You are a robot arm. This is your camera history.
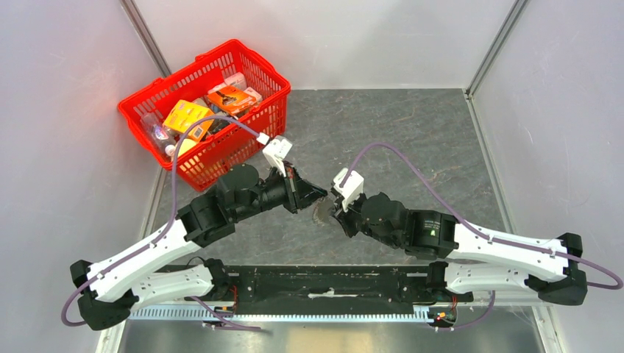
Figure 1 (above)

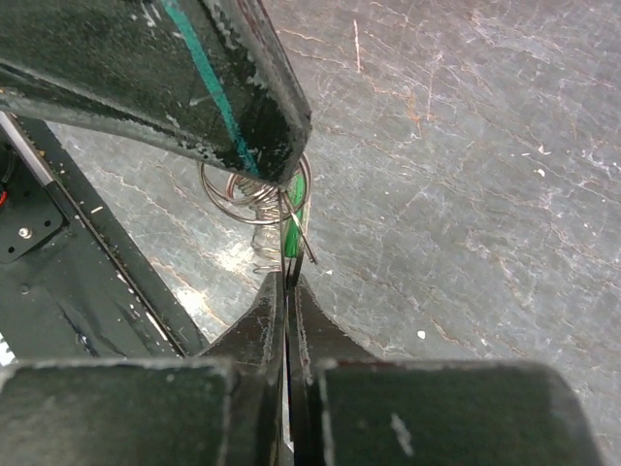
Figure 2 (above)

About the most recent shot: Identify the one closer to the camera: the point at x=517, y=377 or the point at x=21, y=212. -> Of the point at x=517, y=377 and the point at x=21, y=212, the one in front from the camera's view is the point at x=517, y=377.
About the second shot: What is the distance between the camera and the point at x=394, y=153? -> In camera coordinates, the point at x=394, y=153 has a depth of 0.422 m.
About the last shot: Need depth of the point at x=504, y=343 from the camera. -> The point at x=504, y=343 has a depth from the camera of 0.376 m.
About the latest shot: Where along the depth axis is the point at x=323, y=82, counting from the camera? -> Relative to the camera, the point at x=323, y=82 sits at a depth of 0.443 m.
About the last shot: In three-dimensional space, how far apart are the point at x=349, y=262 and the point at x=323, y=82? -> Straight-line distance, the point at x=349, y=262 to the point at x=323, y=82: 0.196 m.
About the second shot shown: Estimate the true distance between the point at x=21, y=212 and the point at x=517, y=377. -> Measured in 3D, the distance from the point at x=21, y=212 to the point at x=517, y=377 is 0.460 m.
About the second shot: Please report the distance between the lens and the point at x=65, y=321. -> In camera coordinates, the point at x=65, y=321 has a depth of 0.367 m.
